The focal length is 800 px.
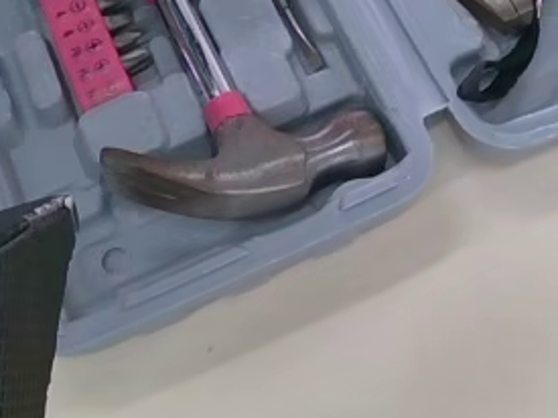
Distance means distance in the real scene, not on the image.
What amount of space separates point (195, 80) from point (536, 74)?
9.7cm

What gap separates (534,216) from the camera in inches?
8.54

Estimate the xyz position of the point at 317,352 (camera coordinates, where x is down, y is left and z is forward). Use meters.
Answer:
(0.037, -0.010, 0.212)

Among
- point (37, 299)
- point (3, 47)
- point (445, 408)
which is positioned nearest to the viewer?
point (37, 299)

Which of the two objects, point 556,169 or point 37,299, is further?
point 556,169

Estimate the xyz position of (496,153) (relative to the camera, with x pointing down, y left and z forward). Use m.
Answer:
(-0.016, -0.059, 0.218)

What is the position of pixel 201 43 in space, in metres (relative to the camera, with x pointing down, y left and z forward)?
(-0.048, 0.022, 0.230)

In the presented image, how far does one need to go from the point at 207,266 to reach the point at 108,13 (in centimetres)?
8.9

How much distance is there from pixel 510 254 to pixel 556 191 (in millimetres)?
22

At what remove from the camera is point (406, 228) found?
21.9cm

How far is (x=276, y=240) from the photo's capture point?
0.691ft

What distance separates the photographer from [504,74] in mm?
224

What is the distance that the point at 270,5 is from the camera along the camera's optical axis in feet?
0.768

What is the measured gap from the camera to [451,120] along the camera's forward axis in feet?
0.735

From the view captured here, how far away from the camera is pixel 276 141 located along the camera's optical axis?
0.217 metres

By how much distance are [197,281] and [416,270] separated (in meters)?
0.058

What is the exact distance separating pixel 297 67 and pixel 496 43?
5.8 centimetres

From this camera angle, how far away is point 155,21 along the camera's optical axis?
0.790 ft

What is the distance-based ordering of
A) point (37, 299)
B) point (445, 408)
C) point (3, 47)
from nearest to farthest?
point (37, 299) < point (445, 408) < point (3, 47)

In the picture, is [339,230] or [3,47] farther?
[3,47]

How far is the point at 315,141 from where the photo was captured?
0.717 feet

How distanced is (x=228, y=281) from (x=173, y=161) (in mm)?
34
